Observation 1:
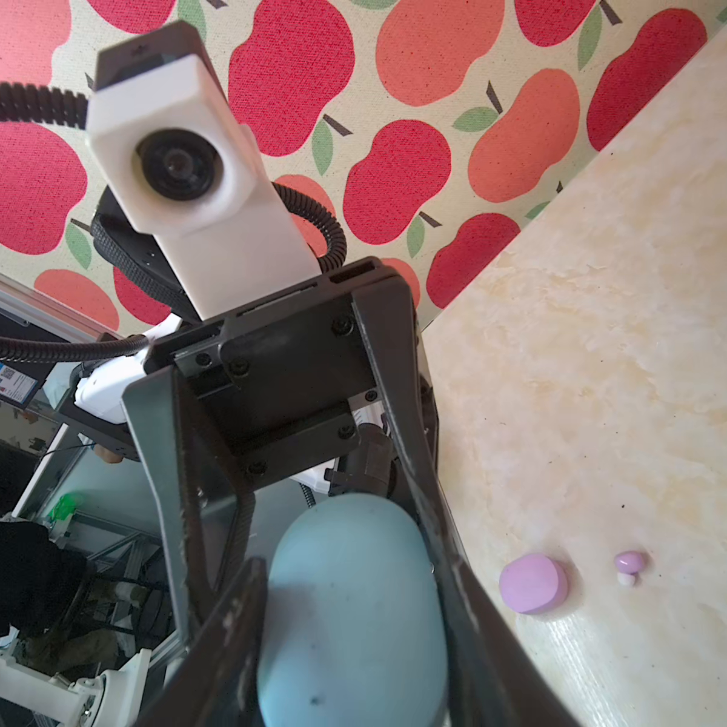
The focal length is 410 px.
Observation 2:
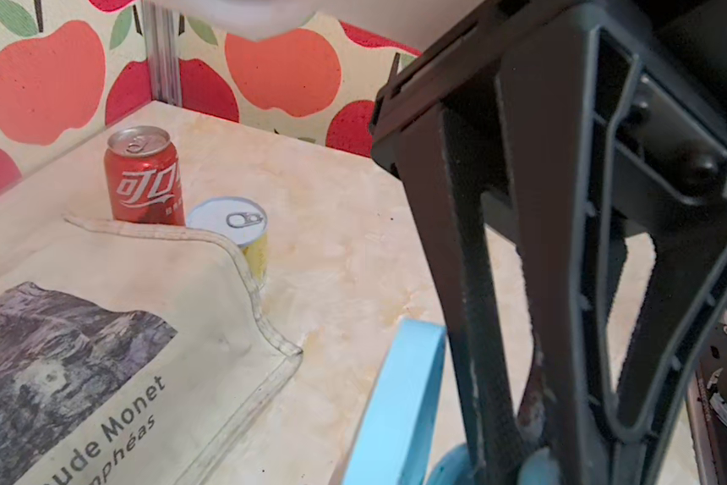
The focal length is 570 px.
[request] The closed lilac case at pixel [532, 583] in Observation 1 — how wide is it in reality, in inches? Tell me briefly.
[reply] roughly 2.4 in
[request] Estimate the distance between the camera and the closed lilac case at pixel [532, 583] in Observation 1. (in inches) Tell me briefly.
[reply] Its depth is about 14.5 in.
